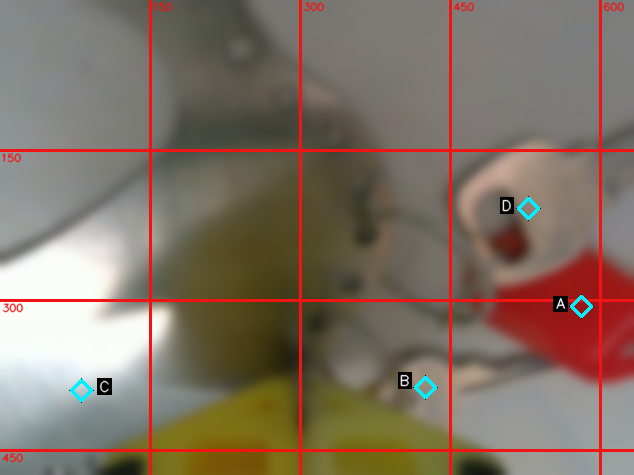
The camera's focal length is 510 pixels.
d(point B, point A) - 4 cm
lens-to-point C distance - 10 cm
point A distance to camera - 10 cm
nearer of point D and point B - point D
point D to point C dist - 9 cm
